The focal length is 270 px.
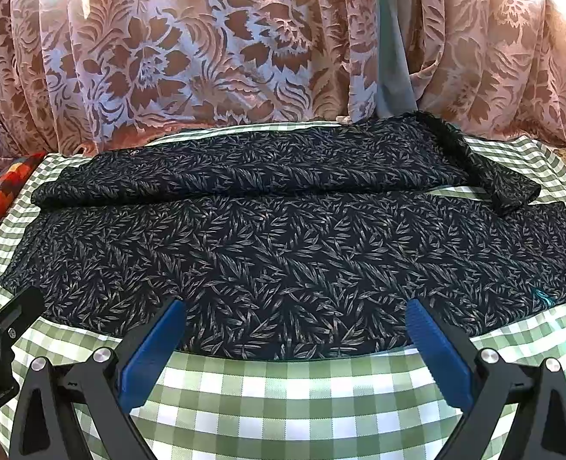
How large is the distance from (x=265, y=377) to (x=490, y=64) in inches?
20.34

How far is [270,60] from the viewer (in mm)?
371

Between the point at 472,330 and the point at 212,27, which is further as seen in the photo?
the point at 212,27

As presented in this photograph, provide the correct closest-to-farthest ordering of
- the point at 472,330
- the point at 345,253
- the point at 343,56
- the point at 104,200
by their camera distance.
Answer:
the point at 472,330 < the point at 345,253 < the point at 104,200 < the point at 343,56

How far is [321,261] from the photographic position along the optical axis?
0.709 ft

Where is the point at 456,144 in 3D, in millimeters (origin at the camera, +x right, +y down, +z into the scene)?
(237, -118, 295)

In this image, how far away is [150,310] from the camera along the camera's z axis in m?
0.185

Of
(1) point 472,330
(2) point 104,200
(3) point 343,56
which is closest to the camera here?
(1) point 472,330

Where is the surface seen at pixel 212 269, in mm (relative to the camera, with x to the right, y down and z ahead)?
(-58, 33, 212)

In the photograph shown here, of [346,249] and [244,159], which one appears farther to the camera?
[244,159]

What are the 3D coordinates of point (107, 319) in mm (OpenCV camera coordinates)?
(-146, 74, 175)

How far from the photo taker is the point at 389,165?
0.945ft

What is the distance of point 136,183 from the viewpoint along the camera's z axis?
0.274m

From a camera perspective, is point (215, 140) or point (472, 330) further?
point (215, 140)

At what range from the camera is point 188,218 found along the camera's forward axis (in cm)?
25.8

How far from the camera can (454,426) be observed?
10.9 cm

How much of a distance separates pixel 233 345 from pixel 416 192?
0.253 meters

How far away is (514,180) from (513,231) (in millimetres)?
105

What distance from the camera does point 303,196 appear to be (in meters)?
0.277

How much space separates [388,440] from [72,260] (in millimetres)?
322

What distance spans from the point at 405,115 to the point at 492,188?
0.184 meters

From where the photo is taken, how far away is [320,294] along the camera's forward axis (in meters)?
0.193

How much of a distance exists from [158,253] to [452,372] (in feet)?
0.778
